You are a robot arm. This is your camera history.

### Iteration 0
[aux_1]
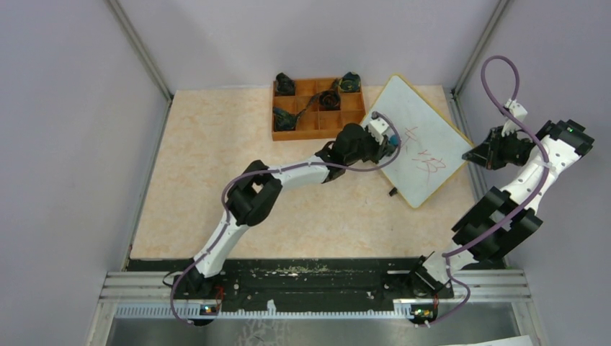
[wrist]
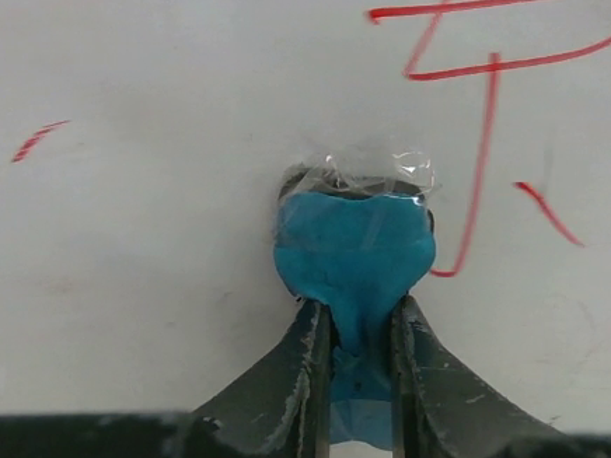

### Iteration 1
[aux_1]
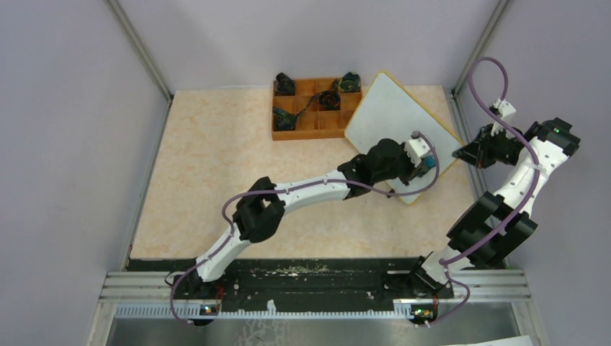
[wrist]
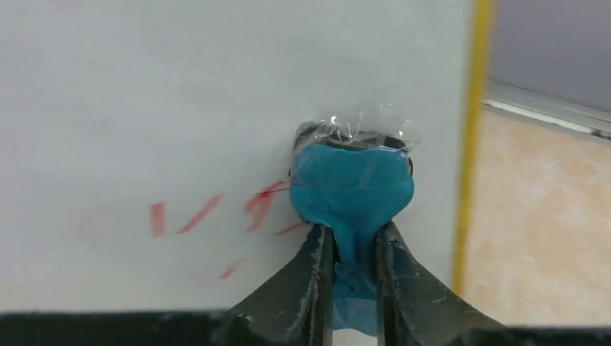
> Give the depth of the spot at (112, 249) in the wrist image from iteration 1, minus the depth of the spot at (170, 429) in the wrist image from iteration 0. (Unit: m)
0.135 m
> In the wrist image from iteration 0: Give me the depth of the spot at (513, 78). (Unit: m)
0.155 m
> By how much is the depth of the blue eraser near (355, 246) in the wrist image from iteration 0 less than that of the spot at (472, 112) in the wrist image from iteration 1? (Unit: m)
0.027 m
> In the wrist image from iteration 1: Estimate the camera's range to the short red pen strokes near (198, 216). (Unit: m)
0.171 m
